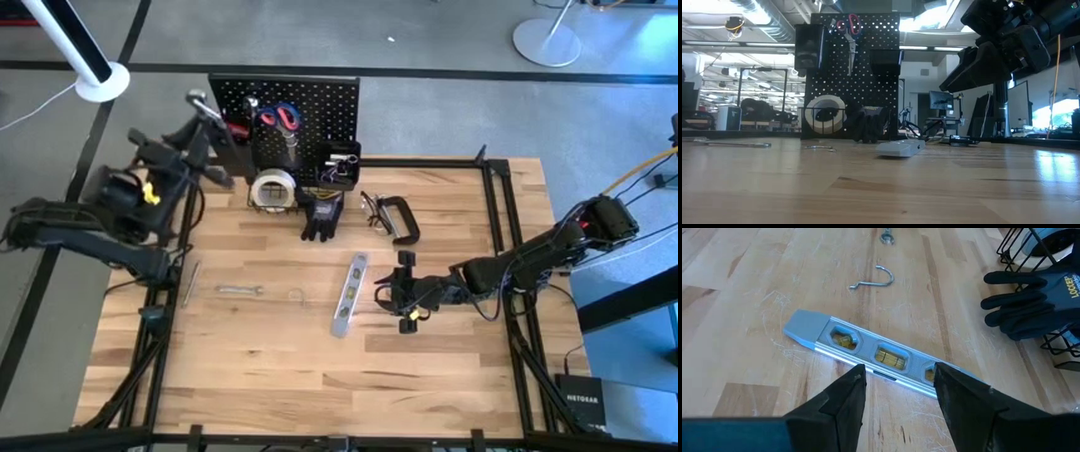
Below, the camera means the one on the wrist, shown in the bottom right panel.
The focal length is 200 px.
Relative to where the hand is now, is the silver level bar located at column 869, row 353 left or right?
Left.
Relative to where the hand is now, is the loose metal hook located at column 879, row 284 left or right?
Left.
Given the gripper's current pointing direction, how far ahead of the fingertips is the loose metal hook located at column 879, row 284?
200 mm.
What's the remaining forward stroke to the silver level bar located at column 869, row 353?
94 mm.
